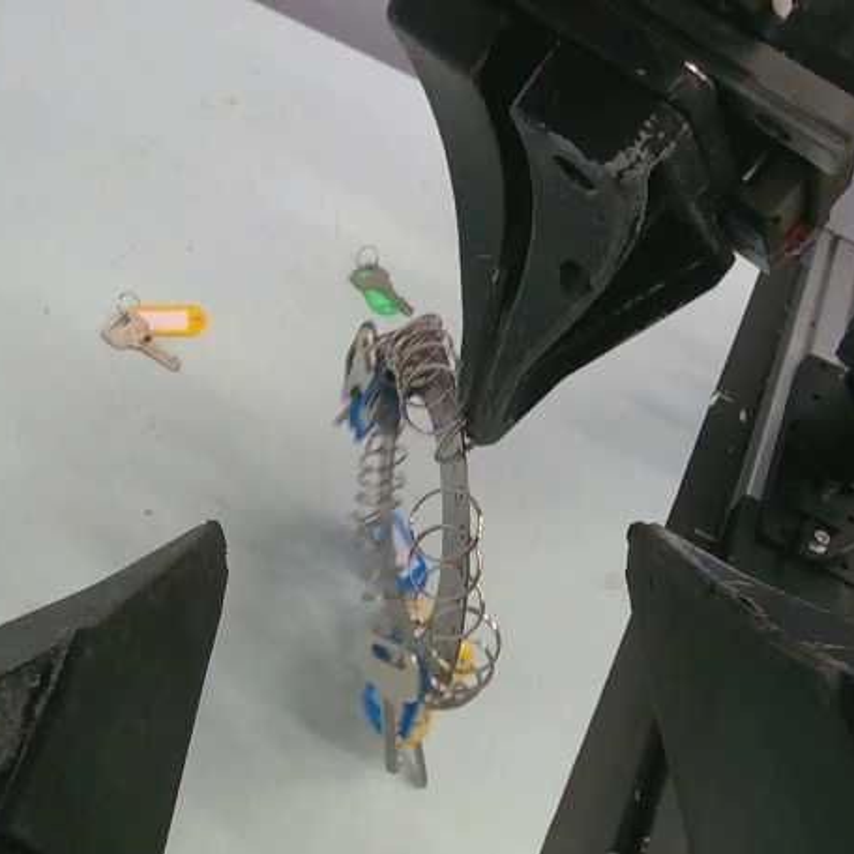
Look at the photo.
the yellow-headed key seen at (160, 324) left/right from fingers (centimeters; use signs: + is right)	-16.6
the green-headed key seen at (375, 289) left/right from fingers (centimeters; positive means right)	-3.7
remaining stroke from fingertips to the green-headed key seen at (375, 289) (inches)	13.3
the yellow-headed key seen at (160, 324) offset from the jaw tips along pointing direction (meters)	0.271
